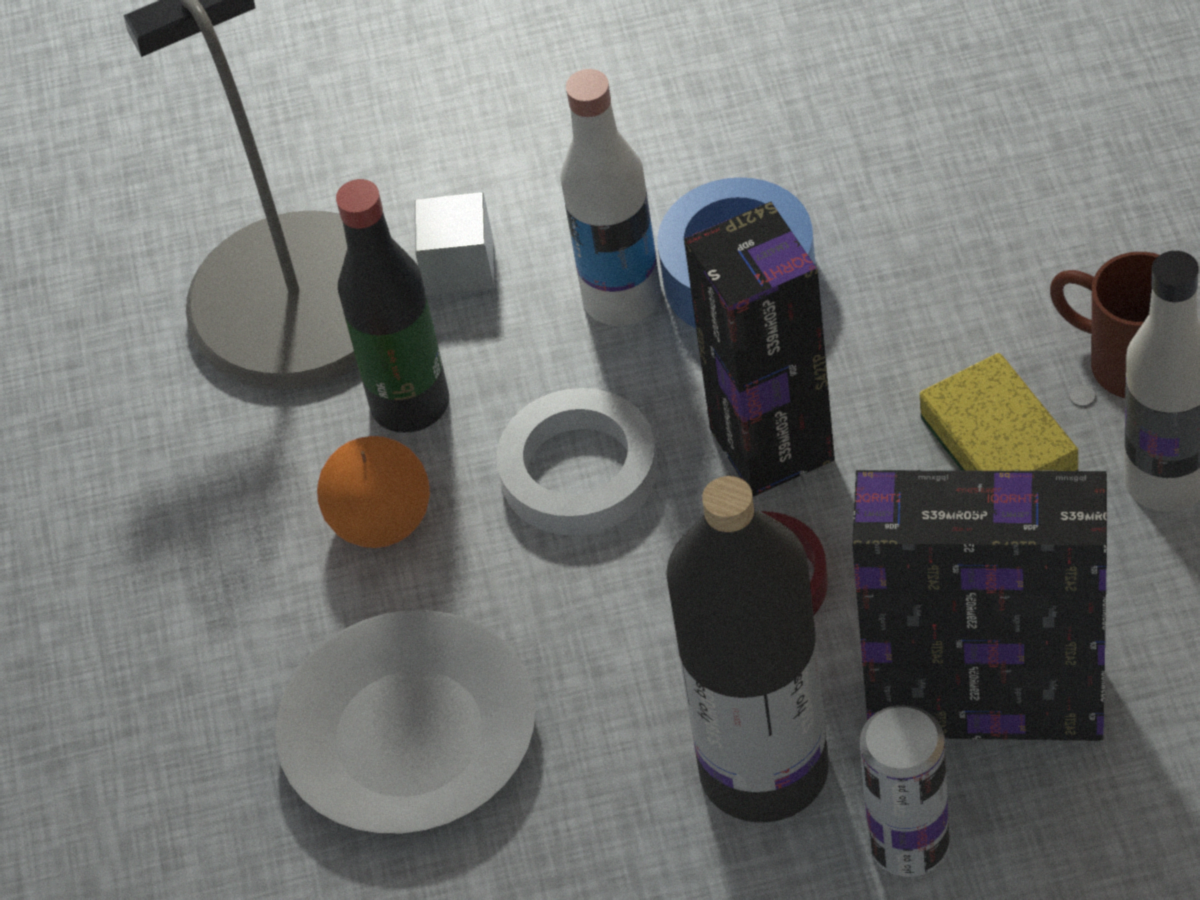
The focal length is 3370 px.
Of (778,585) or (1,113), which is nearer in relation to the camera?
(778,585)

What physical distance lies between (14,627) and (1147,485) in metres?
0.81

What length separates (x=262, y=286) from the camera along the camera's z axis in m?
2.55

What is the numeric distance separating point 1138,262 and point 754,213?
30.3 centimetres

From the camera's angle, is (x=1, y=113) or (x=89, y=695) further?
(x=1, y=113)

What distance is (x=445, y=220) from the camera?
252.4 cm

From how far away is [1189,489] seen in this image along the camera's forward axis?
7.686 ft

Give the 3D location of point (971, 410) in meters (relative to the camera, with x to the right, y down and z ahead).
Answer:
(0.263, -0.028, 2.393)

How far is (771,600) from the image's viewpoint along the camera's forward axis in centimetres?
205.7

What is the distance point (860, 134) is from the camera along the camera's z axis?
8.531 feet

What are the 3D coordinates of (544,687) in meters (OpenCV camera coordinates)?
(-0.038, 0.164, 2.329)

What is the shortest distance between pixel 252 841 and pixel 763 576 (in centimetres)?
44.7

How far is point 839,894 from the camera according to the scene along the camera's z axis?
86.91 inches

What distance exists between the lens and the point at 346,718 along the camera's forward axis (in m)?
2.33

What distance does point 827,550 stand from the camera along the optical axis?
237.2cm

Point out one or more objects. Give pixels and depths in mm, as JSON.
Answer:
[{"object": "coin", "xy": [1082, 395], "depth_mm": 2425}, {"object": "can", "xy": [905, 790], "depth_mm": 2117}]

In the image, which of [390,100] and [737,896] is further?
[390,100]

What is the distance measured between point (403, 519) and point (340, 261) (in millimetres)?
272
